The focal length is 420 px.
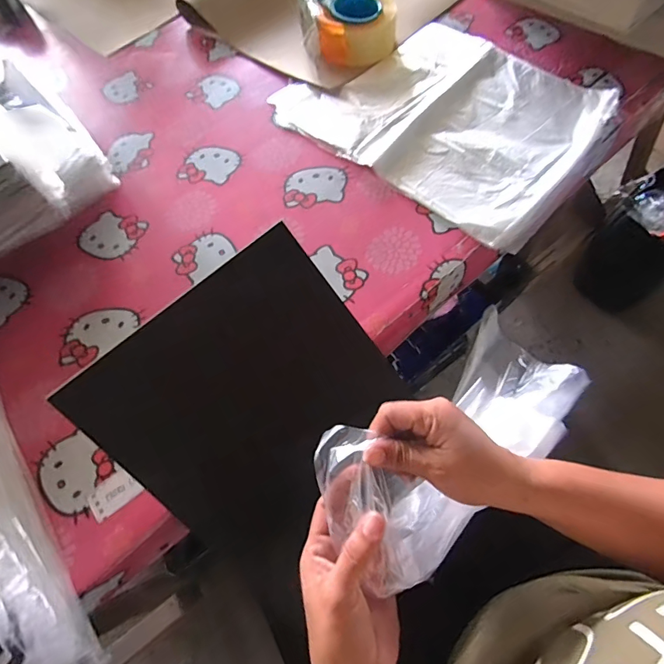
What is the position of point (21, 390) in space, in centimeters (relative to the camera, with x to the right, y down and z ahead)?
(-32.8, 6.1, 45.7)

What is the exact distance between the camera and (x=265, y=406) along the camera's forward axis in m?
0.447

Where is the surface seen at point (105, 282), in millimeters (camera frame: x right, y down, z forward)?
(-278, -62, 525)

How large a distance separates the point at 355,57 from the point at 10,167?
0.490 meters

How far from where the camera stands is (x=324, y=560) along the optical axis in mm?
292

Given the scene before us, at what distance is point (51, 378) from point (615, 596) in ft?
1.892

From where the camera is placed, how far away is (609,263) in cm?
118.3

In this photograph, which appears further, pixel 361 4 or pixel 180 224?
pixel 361 4

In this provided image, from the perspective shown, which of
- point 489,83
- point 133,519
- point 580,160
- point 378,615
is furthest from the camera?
point 489,83

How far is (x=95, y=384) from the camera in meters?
0.374

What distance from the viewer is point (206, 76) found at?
2.249 feet

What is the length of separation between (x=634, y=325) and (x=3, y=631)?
1.519 m

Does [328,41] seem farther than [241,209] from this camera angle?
Yes

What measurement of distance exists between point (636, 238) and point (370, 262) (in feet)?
3.250

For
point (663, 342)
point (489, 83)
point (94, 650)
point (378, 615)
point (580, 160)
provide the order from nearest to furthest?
point (378, 615) → point (94, 650) → point (580, 160) → point (489, 83) → point (663, 342)

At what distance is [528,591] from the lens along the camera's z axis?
14.73 inches

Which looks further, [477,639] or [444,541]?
[477,639]

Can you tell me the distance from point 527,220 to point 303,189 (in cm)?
28.6

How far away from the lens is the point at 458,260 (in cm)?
48.4

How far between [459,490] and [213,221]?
43.5cm

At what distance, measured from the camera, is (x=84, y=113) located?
655mm

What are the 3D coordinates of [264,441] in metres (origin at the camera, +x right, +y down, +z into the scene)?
(-0.070, 0.114, 0.444)

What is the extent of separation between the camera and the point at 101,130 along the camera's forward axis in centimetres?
63.7
